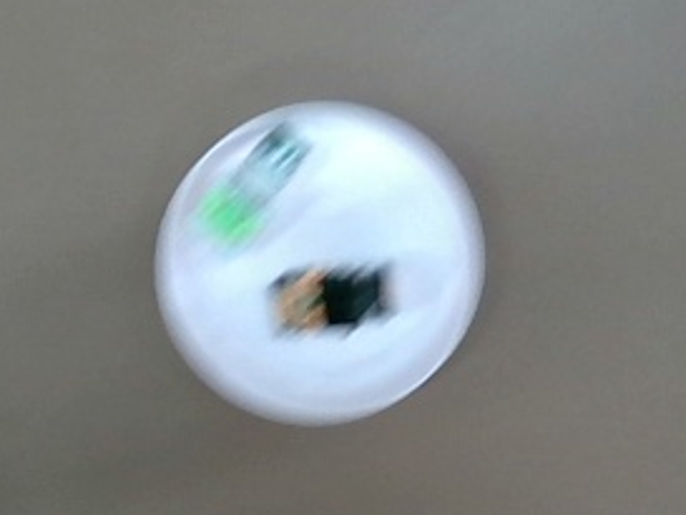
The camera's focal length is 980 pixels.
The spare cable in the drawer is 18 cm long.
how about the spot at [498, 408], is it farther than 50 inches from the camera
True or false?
False.
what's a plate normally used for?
A plate is normally used for holding or serving food.
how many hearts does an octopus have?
An octopus has three hearts.
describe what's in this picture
A blurry view of a round white plate on a grey-brown surface, holding one green and silver item and one black and orange-brown item.
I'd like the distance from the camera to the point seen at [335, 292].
23.0 inches.
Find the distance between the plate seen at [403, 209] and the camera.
22.6 inches.
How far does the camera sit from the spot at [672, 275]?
22.5 inches.
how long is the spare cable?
The spare cable is 18 cm long.
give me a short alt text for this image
Two small parts on a white plate
